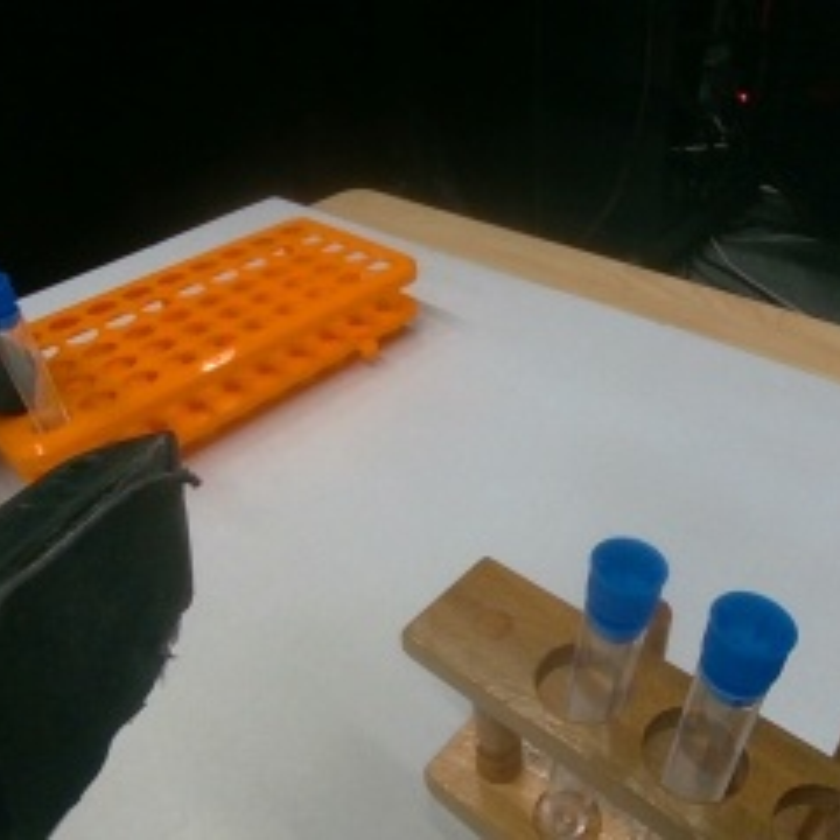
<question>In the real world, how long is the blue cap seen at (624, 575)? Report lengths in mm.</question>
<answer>Approx. 21 millimeters</answer>
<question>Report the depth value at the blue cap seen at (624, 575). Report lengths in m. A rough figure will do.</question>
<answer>Approx. 0.16 meters</answer>
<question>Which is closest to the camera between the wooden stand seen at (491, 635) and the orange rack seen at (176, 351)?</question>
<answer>The wooden stand</answer>
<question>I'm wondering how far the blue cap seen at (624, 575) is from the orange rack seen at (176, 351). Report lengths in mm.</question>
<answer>Approx. 306 millimeters</answer>
